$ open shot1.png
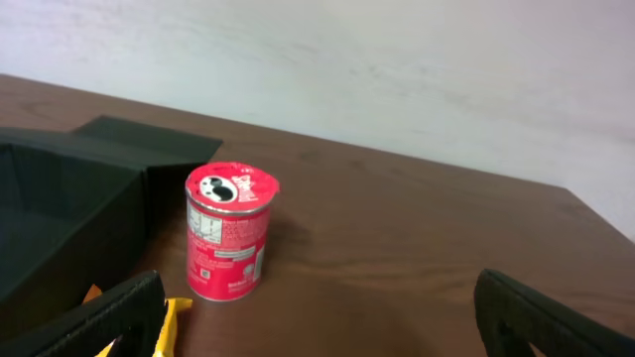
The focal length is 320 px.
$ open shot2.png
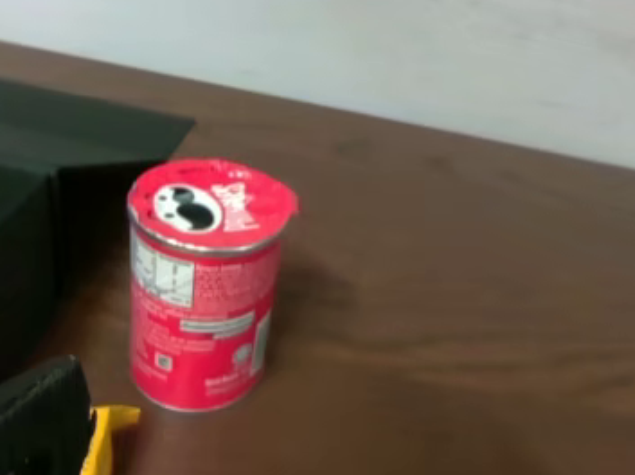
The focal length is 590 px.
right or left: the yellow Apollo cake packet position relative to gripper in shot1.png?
left

